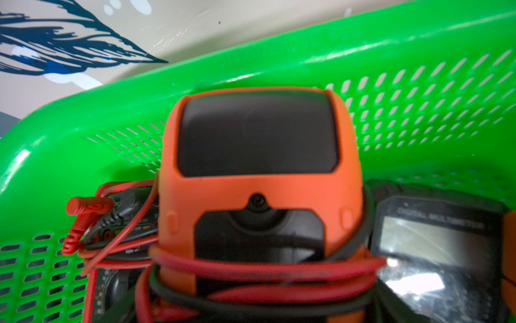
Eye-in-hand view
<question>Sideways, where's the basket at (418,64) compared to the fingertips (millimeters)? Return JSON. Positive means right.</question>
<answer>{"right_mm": 70}</answer>
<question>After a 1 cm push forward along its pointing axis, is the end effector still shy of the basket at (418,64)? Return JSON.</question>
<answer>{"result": true}</answer>
